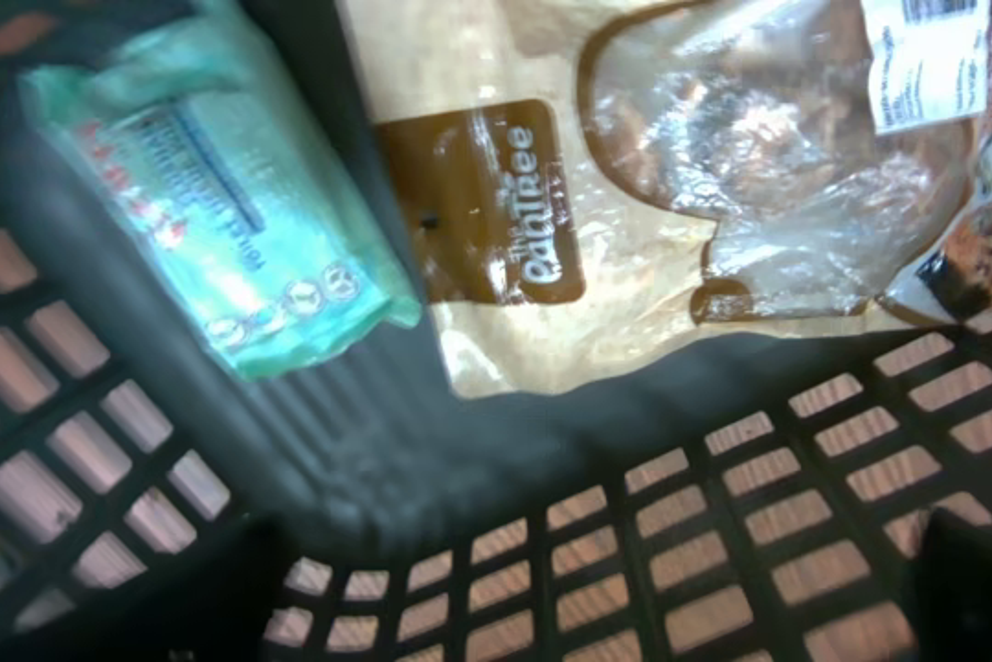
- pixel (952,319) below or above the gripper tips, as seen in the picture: above
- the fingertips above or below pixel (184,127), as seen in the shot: below
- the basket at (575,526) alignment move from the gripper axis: 0.2 inches to the right, 4.0 inches down
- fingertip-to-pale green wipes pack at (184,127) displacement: 4.7 inches to the left, 1.9 inches up, 4.9 inches forward
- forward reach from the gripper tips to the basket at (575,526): 4.3 inches
